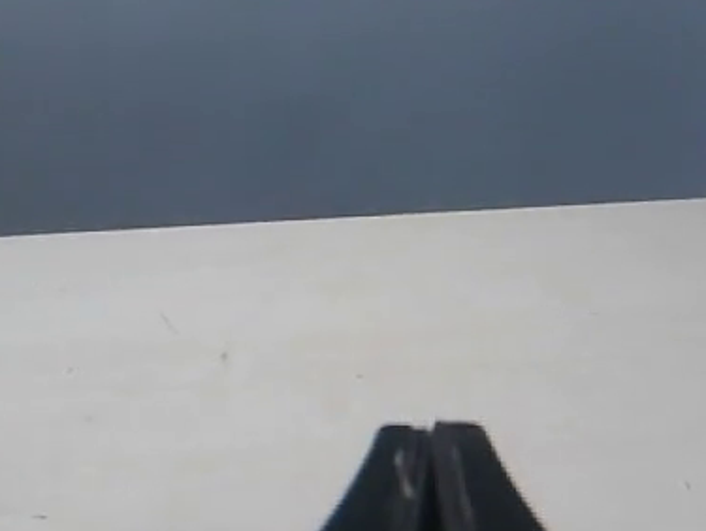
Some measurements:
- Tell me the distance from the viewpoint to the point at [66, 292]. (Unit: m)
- I'd estimate 0.647 metres.
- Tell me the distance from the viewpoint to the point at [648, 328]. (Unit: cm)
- It's roughly 56.5 centimetres from the lens.
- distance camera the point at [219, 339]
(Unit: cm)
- It's roughly 58.5 centimetres from the lens.
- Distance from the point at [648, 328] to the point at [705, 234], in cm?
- Close to 14.1 centimetres.
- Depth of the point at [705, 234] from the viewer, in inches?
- I'd say 26.2 inches.
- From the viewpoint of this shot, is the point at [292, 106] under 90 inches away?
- yes
